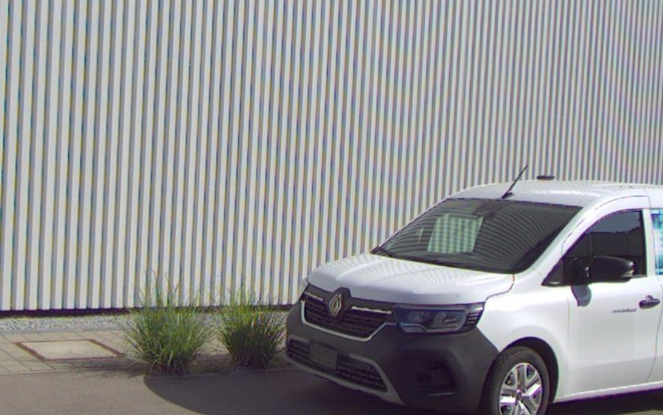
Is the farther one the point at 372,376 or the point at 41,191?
the point at 41,191

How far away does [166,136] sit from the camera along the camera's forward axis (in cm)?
943

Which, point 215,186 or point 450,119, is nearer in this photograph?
point 215,186

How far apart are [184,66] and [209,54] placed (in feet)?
1.25

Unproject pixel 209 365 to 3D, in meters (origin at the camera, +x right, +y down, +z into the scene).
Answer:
(-1.05, 1.32, 6.99)

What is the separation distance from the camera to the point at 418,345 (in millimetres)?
5502

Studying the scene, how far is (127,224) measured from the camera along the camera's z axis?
9.13 m

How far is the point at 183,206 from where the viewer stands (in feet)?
31.5

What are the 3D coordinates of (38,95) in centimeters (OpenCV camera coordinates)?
(-312, -118, 838)

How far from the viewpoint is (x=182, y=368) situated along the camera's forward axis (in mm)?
6790

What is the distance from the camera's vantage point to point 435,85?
12.3m

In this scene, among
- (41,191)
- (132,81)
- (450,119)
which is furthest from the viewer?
(450,119)

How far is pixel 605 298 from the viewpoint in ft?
21.2

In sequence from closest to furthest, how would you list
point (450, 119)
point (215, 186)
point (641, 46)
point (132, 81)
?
point (132, 81)
point (215, 186)
point (450, 119)
point (641, 46)

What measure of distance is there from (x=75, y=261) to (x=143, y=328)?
2387mm

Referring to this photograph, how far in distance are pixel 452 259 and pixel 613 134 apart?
9769 mm

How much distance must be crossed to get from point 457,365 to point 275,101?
5.61m

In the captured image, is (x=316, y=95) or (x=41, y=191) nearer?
(x=41, y=191)

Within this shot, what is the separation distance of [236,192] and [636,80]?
8434 mm

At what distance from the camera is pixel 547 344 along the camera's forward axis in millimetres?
6079

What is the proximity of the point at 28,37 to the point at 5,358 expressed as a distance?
3512mm

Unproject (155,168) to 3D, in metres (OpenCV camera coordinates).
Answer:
(-2.04, -0.45, 9.34)

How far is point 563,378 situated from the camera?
6.24m
